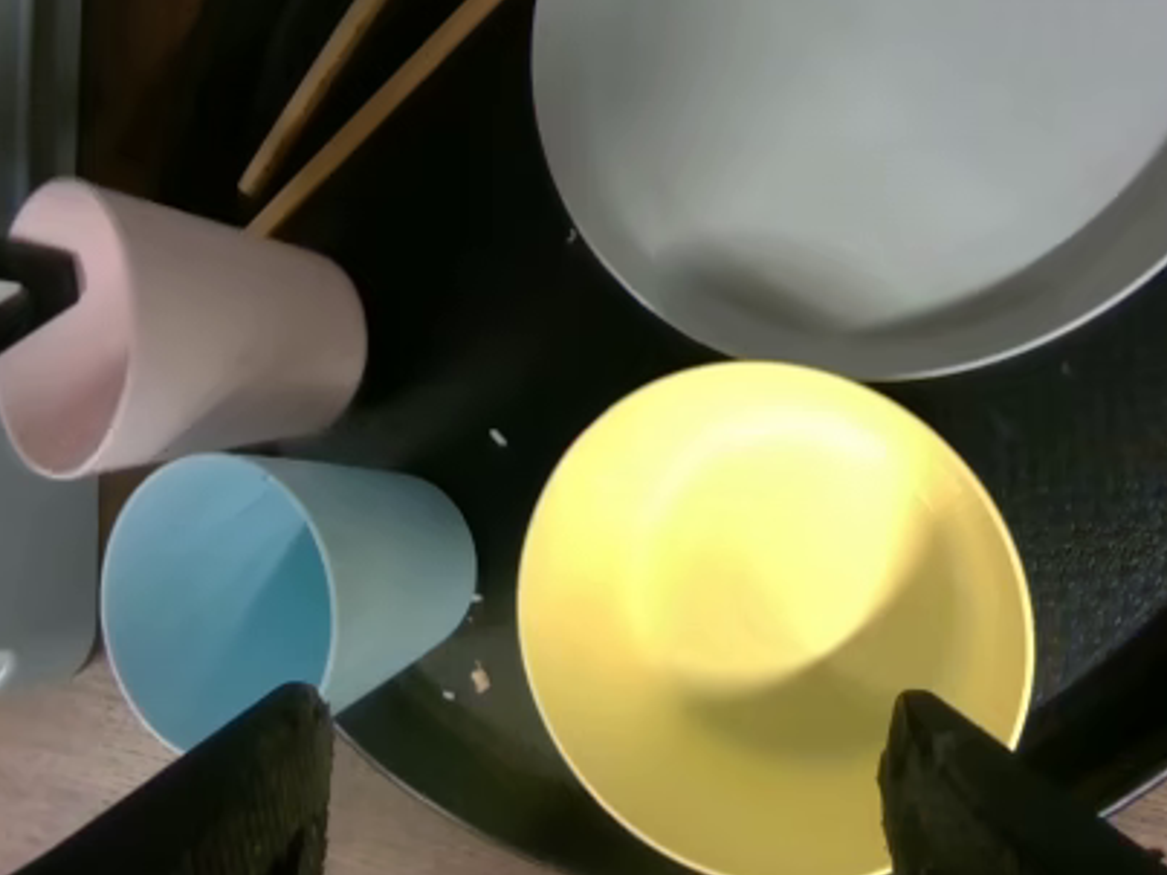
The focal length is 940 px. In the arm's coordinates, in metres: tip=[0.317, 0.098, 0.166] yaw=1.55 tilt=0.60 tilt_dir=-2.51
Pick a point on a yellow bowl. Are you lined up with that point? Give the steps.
Yellow bowl: at (771, 580)
Going straight down, the gripper lands at: (844, 545)
Offset right in the image ≈ -0.020 m
Offset up in the image ≈ -0.010 m
Image right, in the arm's axes = (cos(yaw), sin(yaw)) = (cos(1.55), sin(1.55)) = (0.021, 1.000)
Image up, in the arm's axes = (-sin(yaw), cos(yaw)) = (-1.000, 0.021)
Move = offset right * image right + offset up * image up = -0.020 * (0.021, 1.000) + (-0.010) * (-1.000, 0.021) = (0.010, -0.020) m
Target = tip + move = (0.317, 0.098) + (0.010, -0.020) = (0.327, 0.078) m
Distance to move = sqrt(0.010^2 + (-0.020)^2) = 0.022 m
Lined up (within 0.02 m)? 0.022 >= 0.02, so no
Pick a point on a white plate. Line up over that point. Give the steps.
White plate: at (913, 88)
Going straight down, the gripper lands at: (844, 545)
Offset right in the image ≈ 0.019 m
Offset up in the image ≈ 0.120 m
Image right, in the arm's axes = (cos(yaw), sin(yaw)) = (cos(1.55), sin(1.55)) = (0.021, 1.000)
Image up, in the arm's axes = (-sin(yaw), cos(yaw)) = (-1.000, 0.021)
Move = offset right * image right + offset up * image up = 0.019 * (0.021, 1.000) + 0.120 * (-1.000, 0.021) = (-0.120, 0.022) m
Target = tip + move = (0.317, 0.098) + (-0.120, 0.022) = (0.197, 0.120) m
Distance to move = sqrt((-0.120)^2 + 0.022^2) = 0.122 m
Lined up before the move (within 0.02 m)? 0.122 >= 0.02, so no
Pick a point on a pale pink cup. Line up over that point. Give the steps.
Pale pink cup: at (198, 360)
Going straight down, the gripper lands at: (844, 545)
Offset right in the image ≈ -0.153 m
Offset up in the image ≈ 0.048 m
Image right, in the arm's axes = (cos(yaw), sin(yaw)) = (cos(1.55), sin(1.55)) = (0.021, 1.000)
Image up, in the arm's axes = (-sin(yaw), cos(yaw)) = (-1.000, 0.021)
Move = offset right * image right + offset up * image up = -0.153 * (0.021, 1.000) + 0.048 * (-1.000, 0.021) = (-0.051, -0.152) m
Target = tip + move = (0.317, 0.098) + (-0.051, -0.152) = (0.266, -0.054) m
Distance to move = sqrt((-0.051)^2 + (-0.152)^2) = 0.160 m
Lined up before the move (within 0.02 m)? 0.160 >= 0.02, so no
